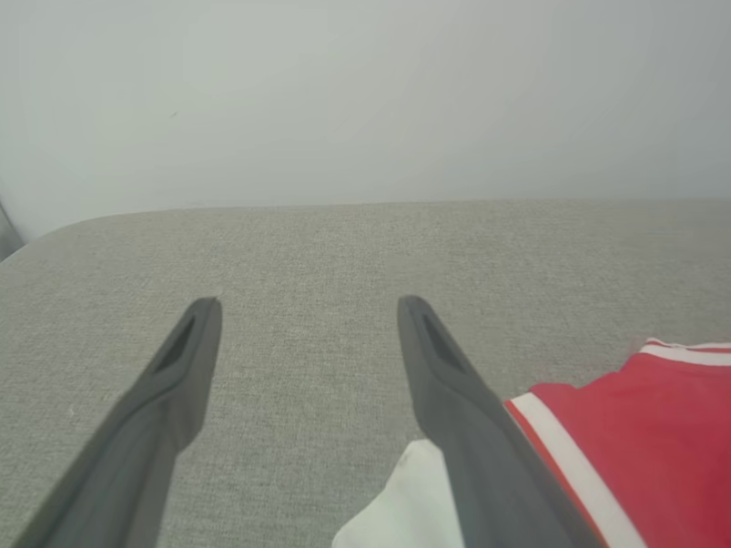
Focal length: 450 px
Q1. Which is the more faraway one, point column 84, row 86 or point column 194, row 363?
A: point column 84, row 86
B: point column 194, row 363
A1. A

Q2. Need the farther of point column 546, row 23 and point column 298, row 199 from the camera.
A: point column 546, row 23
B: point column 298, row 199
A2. B

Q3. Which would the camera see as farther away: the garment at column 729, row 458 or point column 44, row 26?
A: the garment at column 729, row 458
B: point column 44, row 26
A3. B

